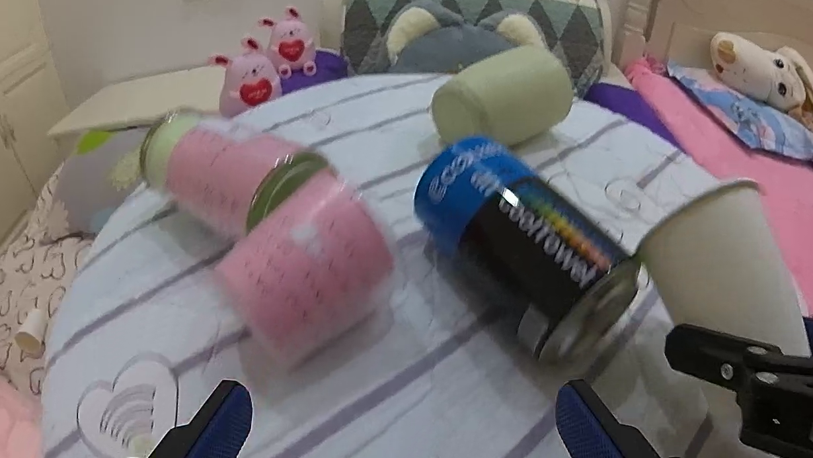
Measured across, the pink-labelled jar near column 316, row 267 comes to 67 mm.
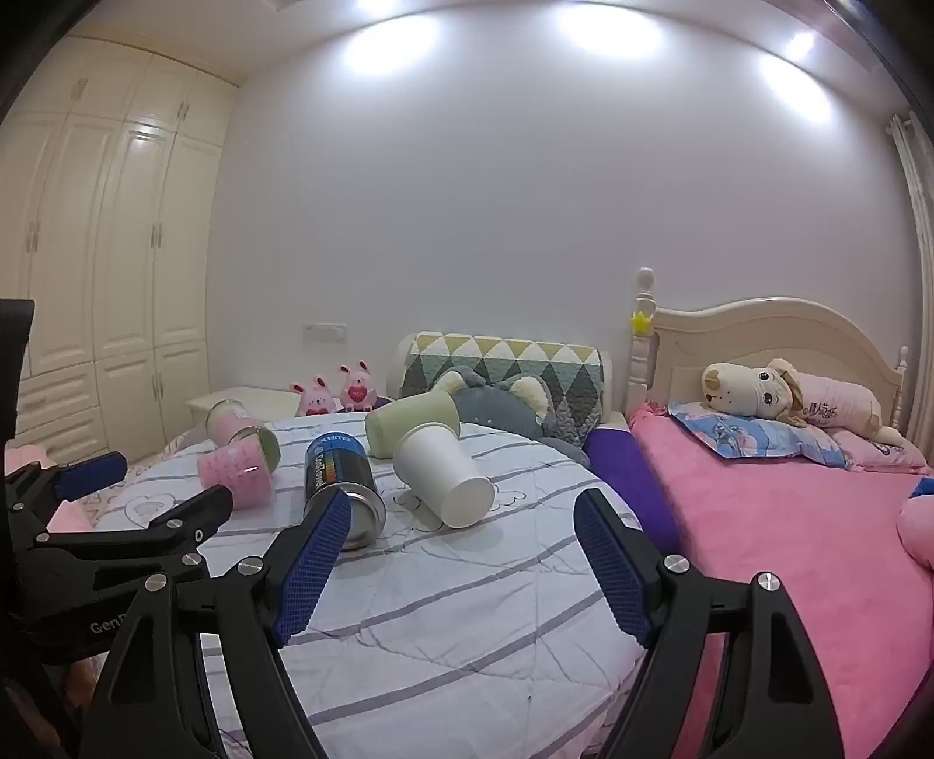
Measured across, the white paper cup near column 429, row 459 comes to 58 mm.
